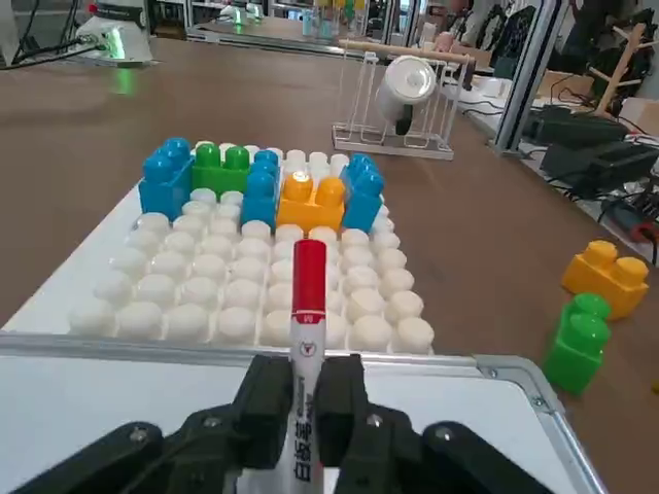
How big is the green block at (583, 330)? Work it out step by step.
Actual size: about 7.6 cm
Edge pixels: (564, 388), (596, 295)
Size in the image = sqrt((596 - 564)^2 + (388 - 295)^2) = 98 px
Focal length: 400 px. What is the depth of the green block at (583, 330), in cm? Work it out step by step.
Distance from the camera = focal length * actual size / size in the image = 400 * 7.6 / 98 = 31.0 cm
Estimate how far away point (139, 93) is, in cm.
88.6
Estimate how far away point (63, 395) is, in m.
0.22
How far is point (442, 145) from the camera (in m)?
0.79
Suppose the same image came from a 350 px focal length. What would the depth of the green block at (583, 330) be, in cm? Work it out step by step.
Distance from the camera = focal length * actual size / size in the image = 350 * 7.6 / 98 = 27.1 cm
